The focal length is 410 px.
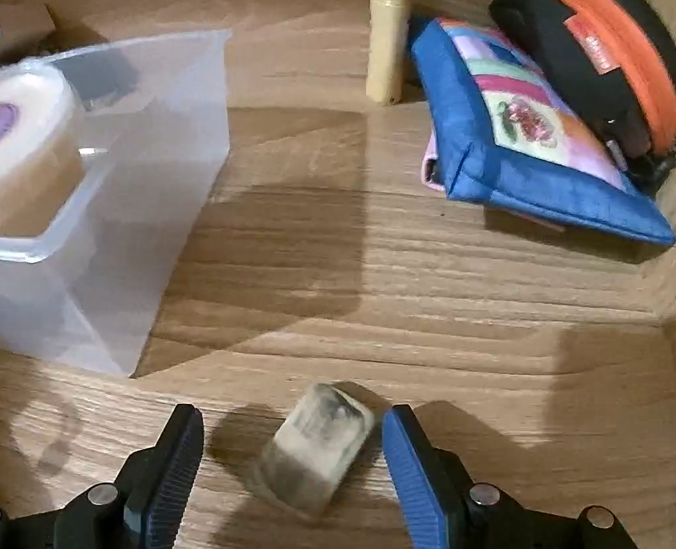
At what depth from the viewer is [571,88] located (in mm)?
154

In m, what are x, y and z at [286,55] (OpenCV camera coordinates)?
(-0.036, -0.178, 0.298)

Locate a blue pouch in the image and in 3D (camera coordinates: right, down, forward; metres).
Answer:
(530, 138), at (0.080, -0.057, 0.151)

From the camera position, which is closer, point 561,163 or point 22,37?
point 561,163

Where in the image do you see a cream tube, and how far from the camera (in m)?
(387,38), 0.236 m

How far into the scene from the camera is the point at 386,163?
0.23m

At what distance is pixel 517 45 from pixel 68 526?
0.29 meters

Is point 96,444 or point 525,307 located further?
point 525,307

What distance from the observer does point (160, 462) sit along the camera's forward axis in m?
0.08

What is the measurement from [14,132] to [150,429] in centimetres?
10.5

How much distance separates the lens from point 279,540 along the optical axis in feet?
0.33

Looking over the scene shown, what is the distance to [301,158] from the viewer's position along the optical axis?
0.23 metres

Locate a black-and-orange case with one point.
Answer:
(603,38)

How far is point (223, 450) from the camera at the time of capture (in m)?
0.12

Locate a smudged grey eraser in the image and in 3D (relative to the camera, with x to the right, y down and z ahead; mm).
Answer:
[317, 457], at (-5, 54, 113)

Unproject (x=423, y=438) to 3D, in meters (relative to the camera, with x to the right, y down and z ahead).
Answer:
(0.022, 0.040, 0.096)

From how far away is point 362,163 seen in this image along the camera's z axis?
228 millimetres

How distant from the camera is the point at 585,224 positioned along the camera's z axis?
15.2 cm

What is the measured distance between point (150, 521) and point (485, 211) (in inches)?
7.91

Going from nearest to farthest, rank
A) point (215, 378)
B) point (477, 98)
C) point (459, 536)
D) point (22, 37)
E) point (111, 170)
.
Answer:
1. point (459, 536)
2. point (111, 170)
3. point (215, 378)
4. point (477, 98)
5. point (22, 37)

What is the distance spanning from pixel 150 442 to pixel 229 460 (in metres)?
0.03
